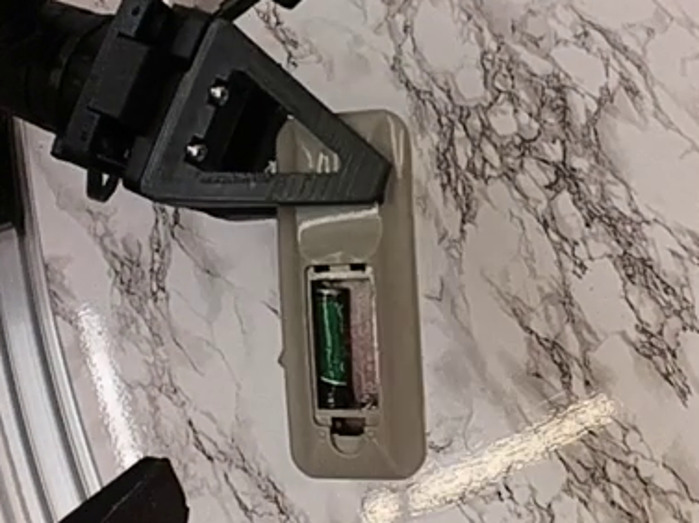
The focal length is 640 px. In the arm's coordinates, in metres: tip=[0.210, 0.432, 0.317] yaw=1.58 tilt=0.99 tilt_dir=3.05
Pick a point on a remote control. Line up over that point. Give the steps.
Remote control: pixel (393, 197)
Going straight down, the gripper lands at: (373, 503)
Gap right in the picture ≈ -0.006 m (measured in the arm's xy plane; from this camera angle, the point appears right of the landing spot)
Gap up in the picture ≈ 0.099 m
Picture right, in the arm's axes = (cos(yaw), sin(yaw)) = (cos(1.58), sin(1.58)) = (-0.009, 1.000)
Picture up, in the arm's axes = (-sin(yaw), cos(yaw)) = (-1.000, -0.009)
Move = gap right × picture right + gap up × picture up = -0.006 × (-0.009, 1.000) + 0.099 × (-1.000, -0.009) = (-0.099, -0.007) m
New position = tip + move = (0.210, 0.432) + (-0.099, -0.007) = (0.111, 0.425) m
Length of the move = √((-0.099)² + (-0.007)²) = 0.099 m
Lined up before moving (within 0.02 m)? 0.099 ≥ 0.02, so no
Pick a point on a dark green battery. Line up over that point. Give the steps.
Dark green battery: pixel (330, 344)
Going straight down, the gripper lands at: (373, 503)
Gap right in the picture ≈ -0.025 m
Gap up in the picture ≈ 0.053 m
Picture right, in the arm's axes = (cos(yaw), sin(yaw)) = (cos(1.58), sin(1.58)) = (-0.009, 1.000)
Picture up, in the arm's axes = (-sin(yaw), cos(yaw)) = (-1.000, -0.009)
Move = gap right × picture right + gap up × picture up = -0.025 × (-0.009, 1.000) + 0.053 × (-1.000, -0.009) = (-0.053, -0.025) m
New position = tip + move = (0.210, 0.432) + (-0.053, -0.025) = (0.157, 0.407) m
Length of the move = √((-0.053)² + (-0.025)²) = 0.059 m
Lined up before moving (within 0.02 m)? 0.059 ≥ 0.02, so no
